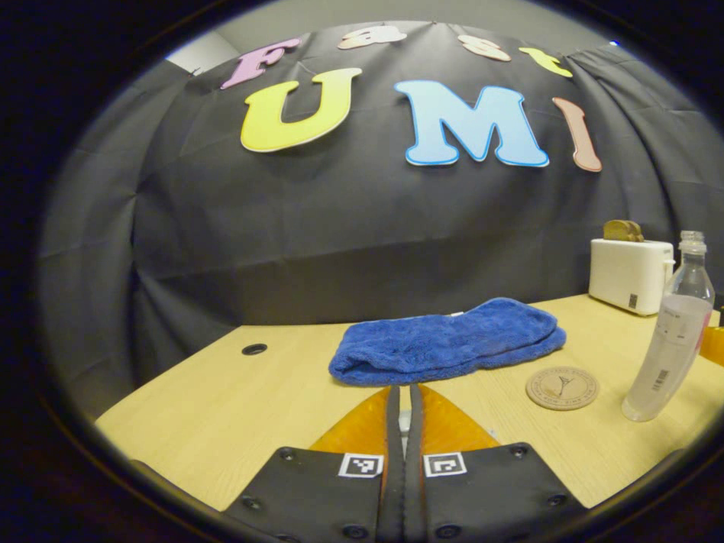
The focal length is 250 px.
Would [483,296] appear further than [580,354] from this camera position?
Yes

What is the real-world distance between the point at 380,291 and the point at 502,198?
38.6 centimetres

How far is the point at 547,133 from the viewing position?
0.427m

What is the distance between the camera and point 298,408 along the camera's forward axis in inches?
10.11

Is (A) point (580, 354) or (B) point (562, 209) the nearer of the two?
(A) point (580, 354)

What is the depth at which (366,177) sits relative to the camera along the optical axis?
1.691ft

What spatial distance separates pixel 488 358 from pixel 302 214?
0.491 meters

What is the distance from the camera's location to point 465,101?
17.90 inches

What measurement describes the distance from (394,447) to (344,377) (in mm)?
255

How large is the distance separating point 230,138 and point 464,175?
63.6 cm

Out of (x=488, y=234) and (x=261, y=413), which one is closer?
(x=261, y=413)

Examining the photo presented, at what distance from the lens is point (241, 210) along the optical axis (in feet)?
1.775

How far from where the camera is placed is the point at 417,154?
49.5 cm

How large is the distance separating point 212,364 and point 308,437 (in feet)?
0.980

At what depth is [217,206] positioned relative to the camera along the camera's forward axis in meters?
0.540

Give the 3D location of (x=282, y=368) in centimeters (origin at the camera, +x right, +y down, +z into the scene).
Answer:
(-14.3, 18.4, 37.4)

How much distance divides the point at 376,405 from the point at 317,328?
0.478 metres

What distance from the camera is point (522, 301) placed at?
0.521 meters

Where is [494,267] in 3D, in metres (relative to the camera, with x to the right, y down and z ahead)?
(0.312, -0.012, 0.517)

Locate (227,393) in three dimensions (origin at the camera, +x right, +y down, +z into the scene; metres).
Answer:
(-0.213, 0.202, 0.286)

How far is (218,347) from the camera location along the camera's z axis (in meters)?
0.472
